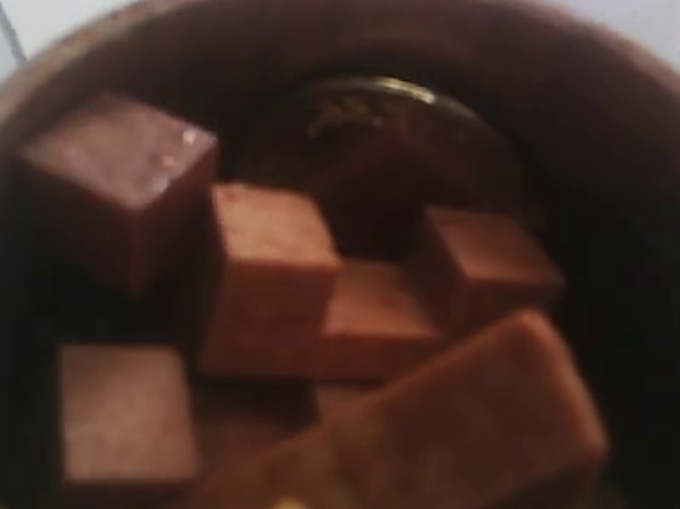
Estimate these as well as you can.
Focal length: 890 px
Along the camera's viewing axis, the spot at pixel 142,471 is 7.6cm out.
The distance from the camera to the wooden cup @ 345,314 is 9.0cm.
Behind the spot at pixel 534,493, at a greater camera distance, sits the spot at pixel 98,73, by 2.1cm.
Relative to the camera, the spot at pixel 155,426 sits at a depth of 7.9cm.
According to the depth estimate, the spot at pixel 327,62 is 10.0cm from the camera.
